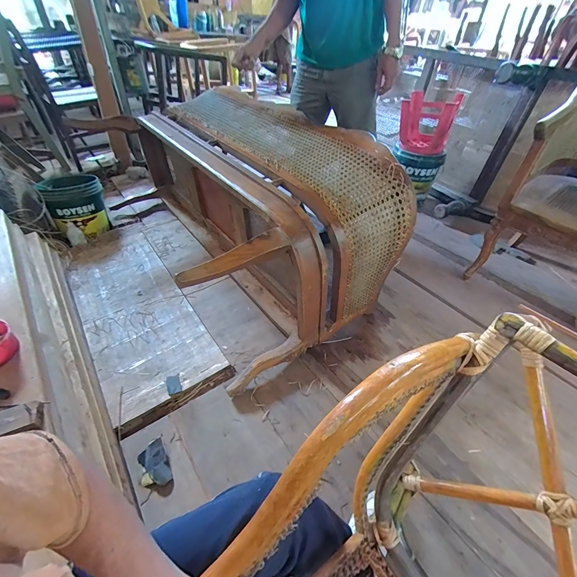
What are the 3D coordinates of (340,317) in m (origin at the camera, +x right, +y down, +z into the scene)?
(0.194, 0.107, 1.137)

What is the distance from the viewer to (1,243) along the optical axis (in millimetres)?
1048

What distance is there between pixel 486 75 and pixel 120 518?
2.87 metres

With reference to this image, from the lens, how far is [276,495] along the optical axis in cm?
34.0

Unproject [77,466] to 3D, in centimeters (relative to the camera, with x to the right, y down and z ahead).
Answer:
(-22.6, 19.0, 32.5)

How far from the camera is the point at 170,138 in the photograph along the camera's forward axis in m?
1.28

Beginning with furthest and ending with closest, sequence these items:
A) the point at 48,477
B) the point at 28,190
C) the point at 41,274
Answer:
the point at 28,190 > the point at 41,274 > the point at 48,477

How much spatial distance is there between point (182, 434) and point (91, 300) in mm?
772

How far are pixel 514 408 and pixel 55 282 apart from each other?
1723 millimetres

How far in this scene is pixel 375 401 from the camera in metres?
0.32

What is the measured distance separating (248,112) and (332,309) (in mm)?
1044

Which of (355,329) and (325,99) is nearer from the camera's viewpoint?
(355,329)

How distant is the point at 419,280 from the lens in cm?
149.6

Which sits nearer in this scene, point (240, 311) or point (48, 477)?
point (48, 477)

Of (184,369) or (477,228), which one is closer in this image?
(184,369)

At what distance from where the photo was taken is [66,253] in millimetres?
1530

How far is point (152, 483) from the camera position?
2.677ft

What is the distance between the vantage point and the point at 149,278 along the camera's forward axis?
1420mm

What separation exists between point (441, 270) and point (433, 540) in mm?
1133

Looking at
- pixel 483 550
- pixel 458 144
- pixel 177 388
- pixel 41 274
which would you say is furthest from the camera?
pixel 458 144

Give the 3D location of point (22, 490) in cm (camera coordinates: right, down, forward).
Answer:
(-21.9, 16.6, 25.1)

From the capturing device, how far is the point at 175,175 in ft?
6.58

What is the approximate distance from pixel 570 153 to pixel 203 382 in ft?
5.76
